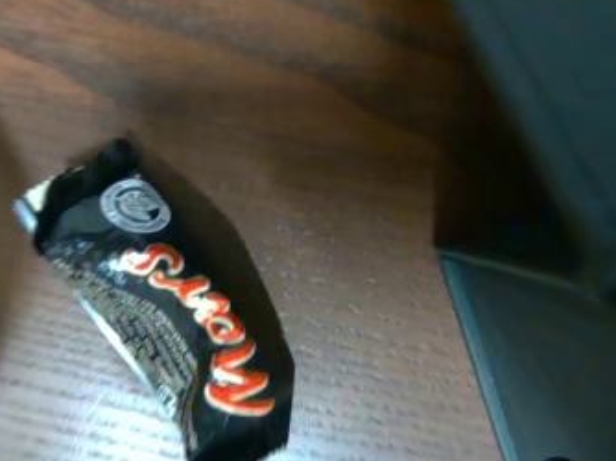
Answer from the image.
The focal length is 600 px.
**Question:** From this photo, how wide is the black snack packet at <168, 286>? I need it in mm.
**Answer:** About 39 mm.

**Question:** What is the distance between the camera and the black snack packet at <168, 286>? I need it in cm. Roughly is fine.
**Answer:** I'd say 13 cm.

